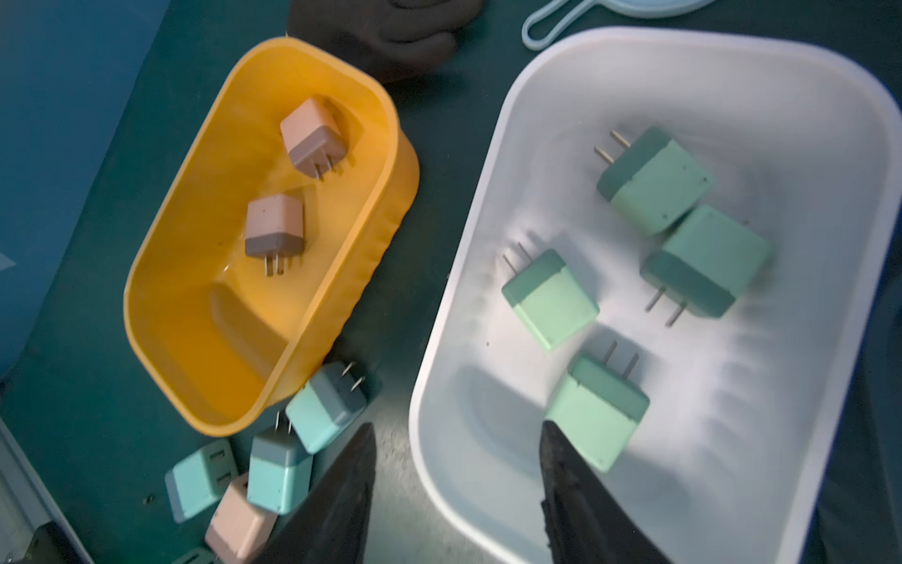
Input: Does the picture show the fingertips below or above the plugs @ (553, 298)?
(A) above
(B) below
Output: B
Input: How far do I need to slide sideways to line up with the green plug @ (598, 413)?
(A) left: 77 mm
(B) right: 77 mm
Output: B
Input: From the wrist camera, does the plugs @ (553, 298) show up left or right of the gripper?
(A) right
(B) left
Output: A
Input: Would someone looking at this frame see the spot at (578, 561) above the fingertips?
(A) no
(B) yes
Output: A
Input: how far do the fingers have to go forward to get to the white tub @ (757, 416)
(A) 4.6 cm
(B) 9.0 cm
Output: A
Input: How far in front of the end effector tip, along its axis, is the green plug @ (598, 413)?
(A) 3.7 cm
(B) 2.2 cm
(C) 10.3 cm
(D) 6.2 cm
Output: D
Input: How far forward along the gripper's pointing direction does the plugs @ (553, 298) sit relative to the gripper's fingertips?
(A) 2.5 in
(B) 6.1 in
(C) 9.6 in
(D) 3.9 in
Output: D
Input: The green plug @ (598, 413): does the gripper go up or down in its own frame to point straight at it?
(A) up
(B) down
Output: B
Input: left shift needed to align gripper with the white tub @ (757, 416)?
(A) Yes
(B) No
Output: B
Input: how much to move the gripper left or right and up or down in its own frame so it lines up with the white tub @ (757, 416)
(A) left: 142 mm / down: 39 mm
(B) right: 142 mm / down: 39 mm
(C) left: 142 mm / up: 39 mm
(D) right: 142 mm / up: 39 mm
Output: B
